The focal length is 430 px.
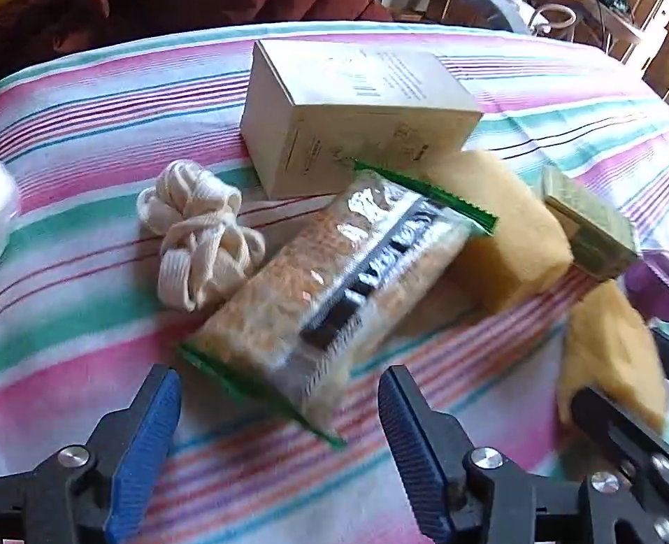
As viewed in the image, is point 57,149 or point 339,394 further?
point 57,149

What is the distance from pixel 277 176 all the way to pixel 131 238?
0.207ft

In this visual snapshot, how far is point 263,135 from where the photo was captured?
0.563 ft

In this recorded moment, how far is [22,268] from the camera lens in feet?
0.429

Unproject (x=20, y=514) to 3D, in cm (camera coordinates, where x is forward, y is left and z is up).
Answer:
(5.6, 5.8, -4.8)

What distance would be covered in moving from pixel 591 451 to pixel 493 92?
0.265 meters

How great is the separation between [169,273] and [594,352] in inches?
6.39

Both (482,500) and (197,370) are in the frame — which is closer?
(482,500)

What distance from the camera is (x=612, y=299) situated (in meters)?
0.160

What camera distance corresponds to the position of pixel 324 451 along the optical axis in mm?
128

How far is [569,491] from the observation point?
7.3 centimetres

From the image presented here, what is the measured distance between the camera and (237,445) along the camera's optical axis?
0.122 meters

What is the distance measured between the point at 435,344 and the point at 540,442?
62 mm

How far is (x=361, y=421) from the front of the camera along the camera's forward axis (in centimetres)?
13.7

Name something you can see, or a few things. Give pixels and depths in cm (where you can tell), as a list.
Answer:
- clear snack packet (344,281)
- cream box (358,113): 15.6 cm
- small green box (593,225): 19.8 cm

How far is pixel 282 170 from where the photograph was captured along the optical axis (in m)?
0.167

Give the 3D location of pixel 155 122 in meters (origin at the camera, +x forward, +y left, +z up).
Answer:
(0.189, 0.087, 0.074)

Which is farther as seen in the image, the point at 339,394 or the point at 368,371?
the point at 368,371
